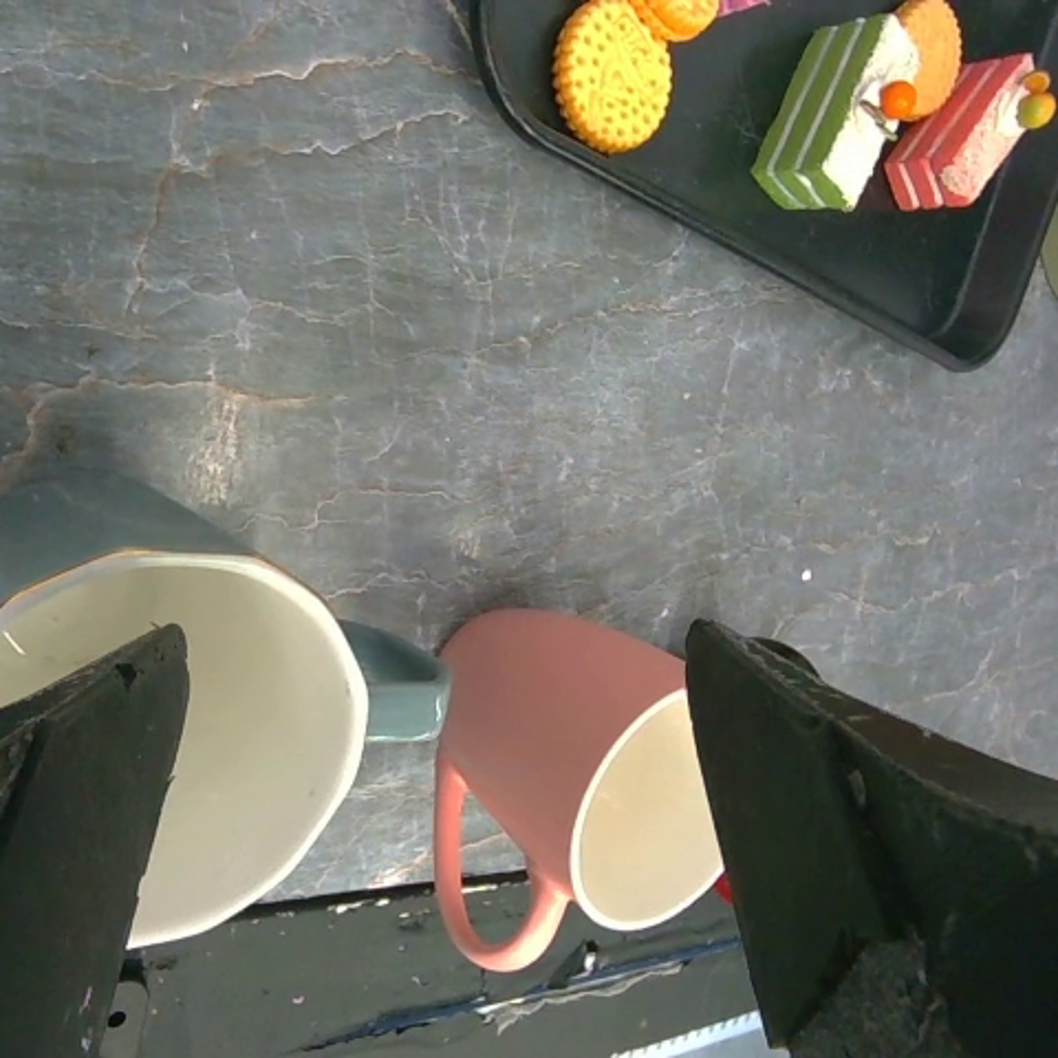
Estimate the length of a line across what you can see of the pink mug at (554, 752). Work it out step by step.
Actual size ~ 10.4 cm
Edges: (528, 612), (585, 911)
Apparent size = sqrt((585 - 528)**2 + (911 - 612)**2) = 304 px
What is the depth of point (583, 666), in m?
0.273
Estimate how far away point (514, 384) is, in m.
0.316
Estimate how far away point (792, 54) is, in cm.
34.4
